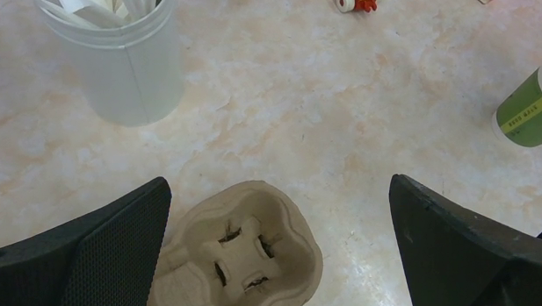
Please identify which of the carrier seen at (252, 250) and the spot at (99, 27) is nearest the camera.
The spot at (99, 27)
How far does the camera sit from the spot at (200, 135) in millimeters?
416 mm
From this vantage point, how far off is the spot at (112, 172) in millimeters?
387 mm
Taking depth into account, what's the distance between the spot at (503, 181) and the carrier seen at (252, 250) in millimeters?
319 mm
